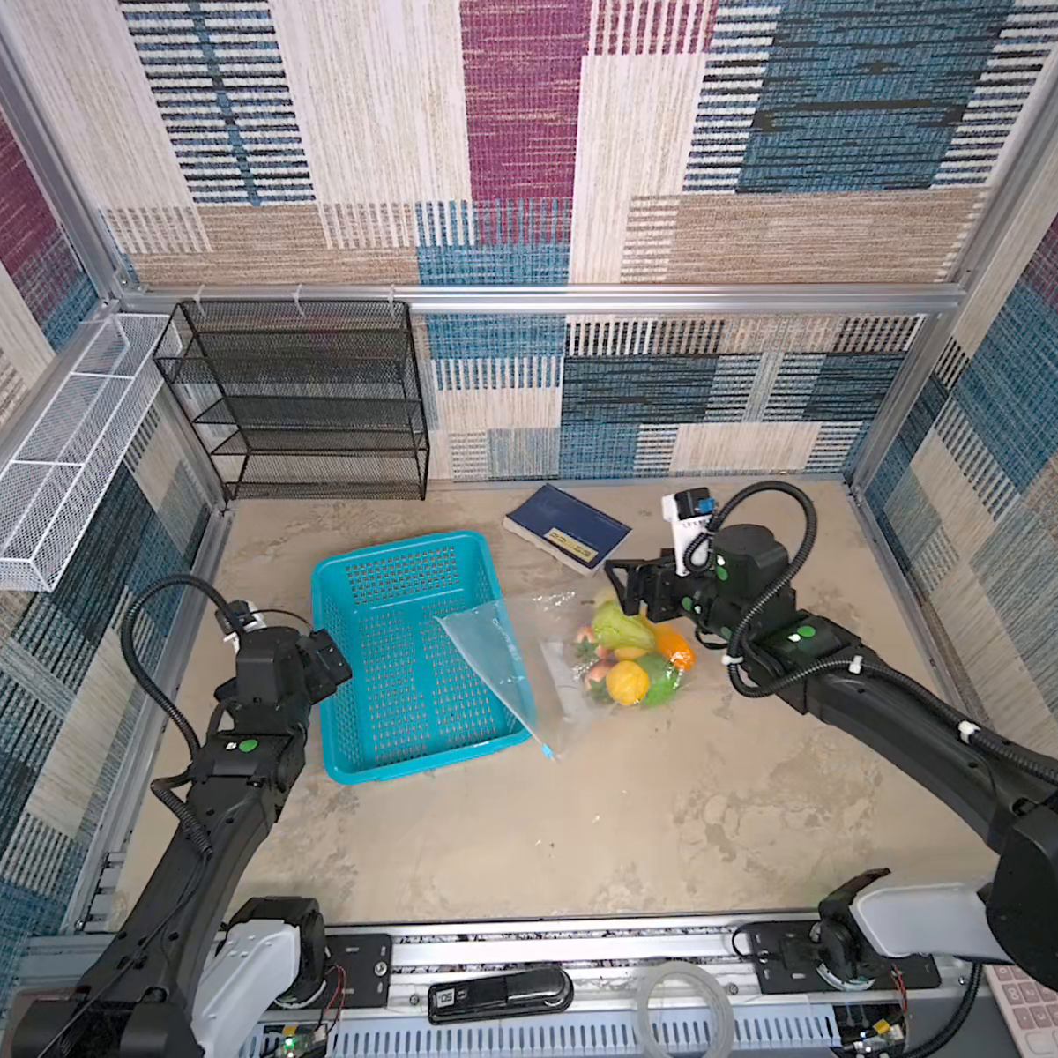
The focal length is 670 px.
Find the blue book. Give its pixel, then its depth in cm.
(567, 528), 114.4 cm
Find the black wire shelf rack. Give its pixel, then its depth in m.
(288, 400), 1.118 m
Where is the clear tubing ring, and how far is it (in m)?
(645, 1039), 0.710 m
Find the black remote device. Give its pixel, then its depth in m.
(548, 988), 0.688 m
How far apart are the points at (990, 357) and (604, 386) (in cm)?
54.0
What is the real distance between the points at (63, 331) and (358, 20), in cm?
52.1
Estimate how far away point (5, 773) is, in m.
0.747
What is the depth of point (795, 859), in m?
0.824
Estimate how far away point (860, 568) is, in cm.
112.0
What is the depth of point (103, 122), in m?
0.788
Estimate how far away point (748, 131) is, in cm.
80.7
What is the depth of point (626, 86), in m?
0.765
